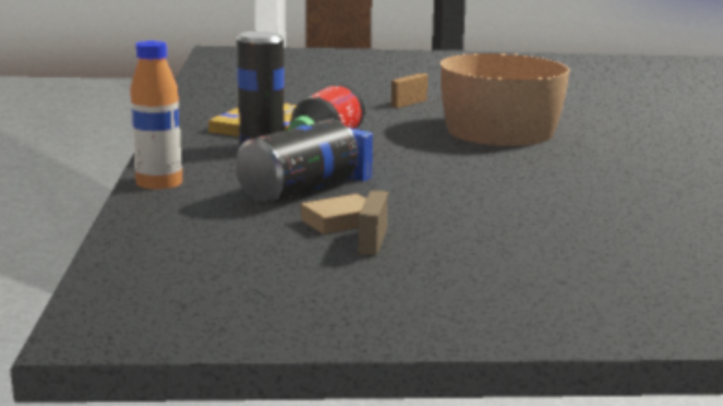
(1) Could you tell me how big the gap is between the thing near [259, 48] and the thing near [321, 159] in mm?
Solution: 82
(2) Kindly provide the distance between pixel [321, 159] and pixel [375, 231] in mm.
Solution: 171
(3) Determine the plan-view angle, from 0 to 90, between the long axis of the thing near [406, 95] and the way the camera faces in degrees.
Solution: 40
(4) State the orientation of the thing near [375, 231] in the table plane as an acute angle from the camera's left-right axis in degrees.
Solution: 81
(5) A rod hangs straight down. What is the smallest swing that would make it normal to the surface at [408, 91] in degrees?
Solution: 89
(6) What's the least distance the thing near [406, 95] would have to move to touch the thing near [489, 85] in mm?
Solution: 92
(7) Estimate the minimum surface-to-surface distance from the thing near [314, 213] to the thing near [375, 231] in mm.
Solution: 6
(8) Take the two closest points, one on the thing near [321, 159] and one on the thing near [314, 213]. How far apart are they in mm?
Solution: 35
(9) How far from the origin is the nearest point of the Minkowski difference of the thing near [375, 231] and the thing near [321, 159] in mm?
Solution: 95
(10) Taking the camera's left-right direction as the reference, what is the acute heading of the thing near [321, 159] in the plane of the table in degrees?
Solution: 50
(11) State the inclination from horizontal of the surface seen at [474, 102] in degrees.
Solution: 84
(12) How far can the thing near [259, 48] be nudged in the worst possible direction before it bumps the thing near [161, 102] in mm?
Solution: 115
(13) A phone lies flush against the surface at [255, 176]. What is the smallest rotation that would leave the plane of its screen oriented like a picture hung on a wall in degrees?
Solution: 0
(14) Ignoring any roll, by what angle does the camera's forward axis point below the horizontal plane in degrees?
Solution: 19
